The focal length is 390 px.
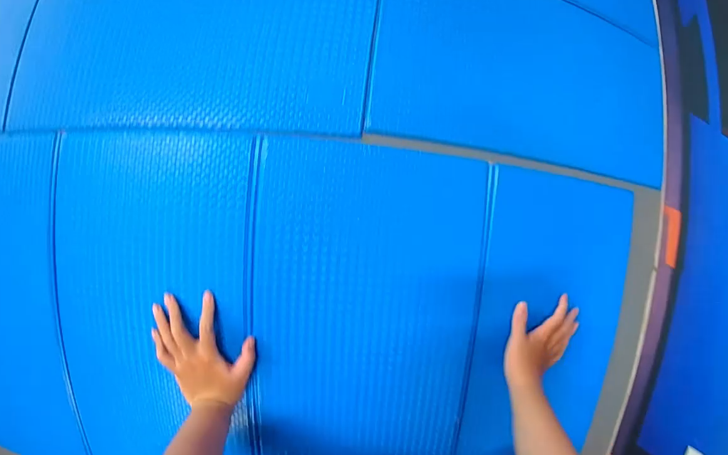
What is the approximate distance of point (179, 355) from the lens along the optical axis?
1.567 ft

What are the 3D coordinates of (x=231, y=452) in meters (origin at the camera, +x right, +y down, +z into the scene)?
(-0.224, 0.355, 0.518)

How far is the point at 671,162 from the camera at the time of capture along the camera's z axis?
2.011ft

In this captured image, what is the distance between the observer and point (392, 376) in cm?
55.7

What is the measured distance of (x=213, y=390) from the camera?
0.477 m

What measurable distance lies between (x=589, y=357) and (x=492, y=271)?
281 mm

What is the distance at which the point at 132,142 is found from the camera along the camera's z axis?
1030 millimetres

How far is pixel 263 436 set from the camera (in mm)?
536

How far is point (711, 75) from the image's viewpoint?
0.477m

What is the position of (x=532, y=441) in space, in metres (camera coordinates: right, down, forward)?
(0.209, 0.274, 0.402)

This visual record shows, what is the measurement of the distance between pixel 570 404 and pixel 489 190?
1.442ft

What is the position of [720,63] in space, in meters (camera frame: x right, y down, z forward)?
(0.680, -0.340, 0.452)

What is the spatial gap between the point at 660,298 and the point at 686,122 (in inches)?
15.02

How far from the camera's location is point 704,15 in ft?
1.538

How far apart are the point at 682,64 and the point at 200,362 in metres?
1.045

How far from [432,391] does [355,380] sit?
127 millimetres

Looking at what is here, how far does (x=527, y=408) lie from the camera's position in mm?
441
